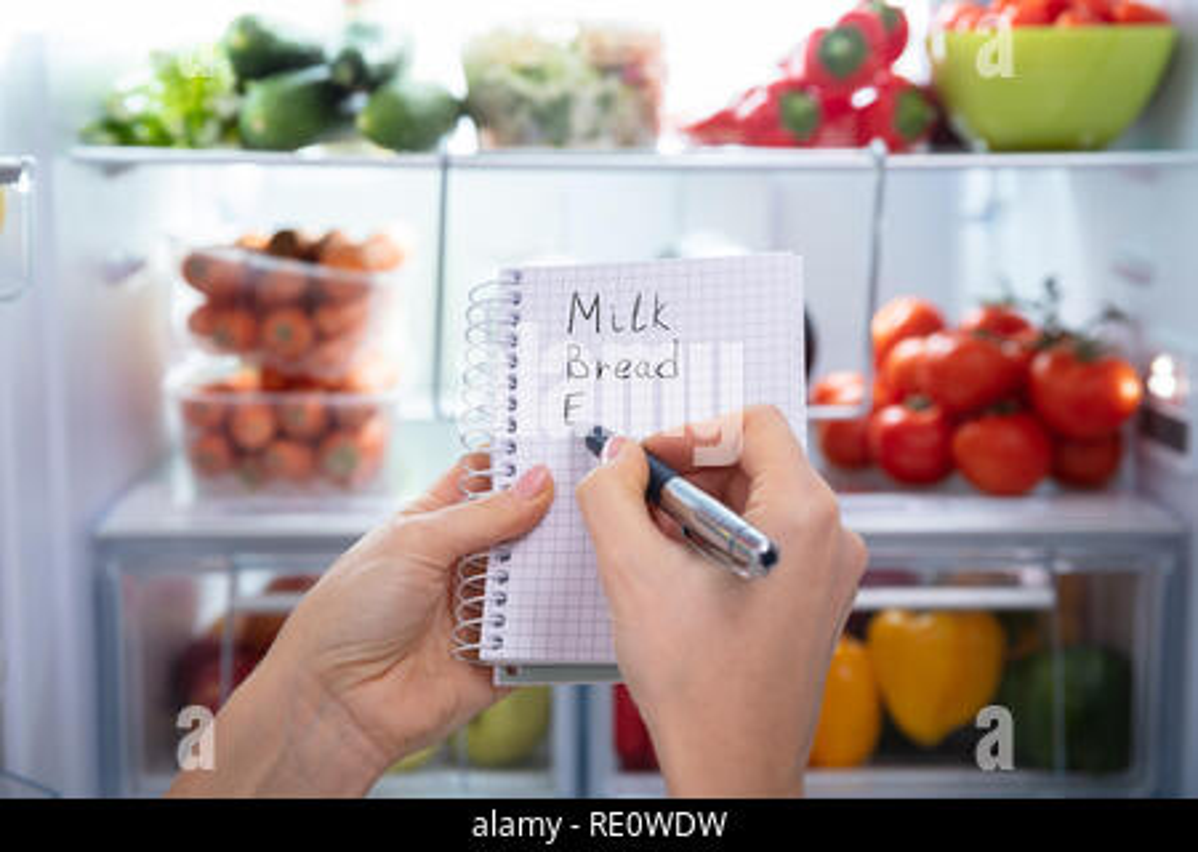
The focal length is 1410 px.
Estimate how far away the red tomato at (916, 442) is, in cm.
125.8
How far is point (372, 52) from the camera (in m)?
1.180
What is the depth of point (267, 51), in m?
1.176
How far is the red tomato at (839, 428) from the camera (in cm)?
131.8
